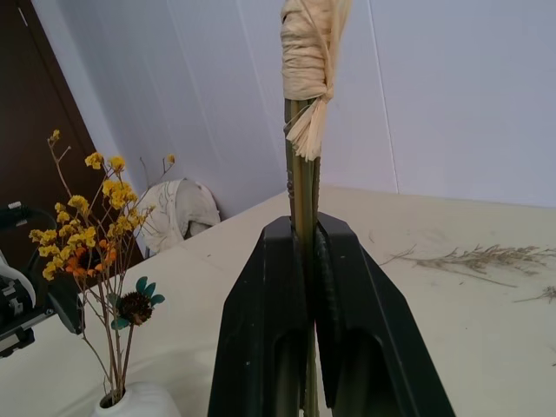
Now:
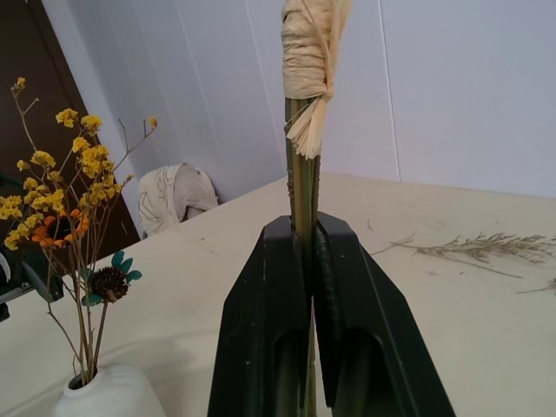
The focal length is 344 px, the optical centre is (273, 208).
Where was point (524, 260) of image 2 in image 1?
[519, 271]
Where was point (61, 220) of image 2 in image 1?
[92, 252]
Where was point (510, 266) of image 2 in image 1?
[506, 276]
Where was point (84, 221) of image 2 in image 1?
[112, 251]
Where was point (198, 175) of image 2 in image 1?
[199, 189]
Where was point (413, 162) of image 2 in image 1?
[411, 175]
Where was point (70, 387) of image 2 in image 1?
[101, 405]
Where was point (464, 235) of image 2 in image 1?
[462, 247]
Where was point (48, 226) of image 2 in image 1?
[79, 256]
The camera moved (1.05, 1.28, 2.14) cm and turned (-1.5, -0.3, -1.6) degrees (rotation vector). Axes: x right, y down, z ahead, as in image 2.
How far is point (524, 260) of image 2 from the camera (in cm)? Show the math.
In image 1: (519, 271)
Lens distortion: small
Corrected for the turn = (519, 271) rotated by (1.5, 0.3, 1.6) degrees = (519, 269)
Shift in y = 269 - 260 = 9 px, too small to triangulate
Estimated depth ≈ 39.1 cm
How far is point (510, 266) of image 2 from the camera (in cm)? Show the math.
In image 1: (506, 276)
Lens distortion: small
Corrected for the turn = (506, 276) rotated by (1.5, 0.3, 1.6) degrees = (506, 273)
Shift in y = 273 - 266 = 7 px, too small to triangulate
Estimated depth ≈ 38.7 cm
